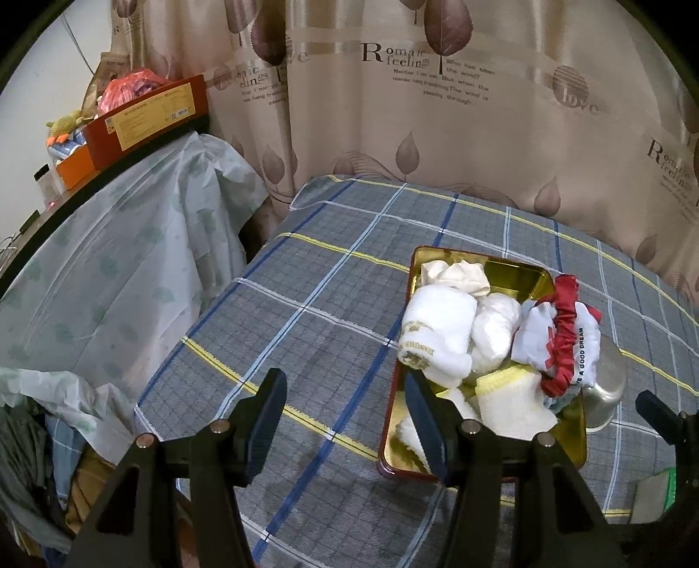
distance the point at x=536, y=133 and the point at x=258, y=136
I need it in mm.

515 millimetres.

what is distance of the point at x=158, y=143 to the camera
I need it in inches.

18.0 inches.

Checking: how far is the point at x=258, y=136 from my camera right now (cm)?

44.2 centimetres.

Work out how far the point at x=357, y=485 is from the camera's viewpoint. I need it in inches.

7.0 inches.

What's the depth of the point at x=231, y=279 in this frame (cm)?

79.4 centimetres.

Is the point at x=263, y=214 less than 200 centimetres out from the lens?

Yes.

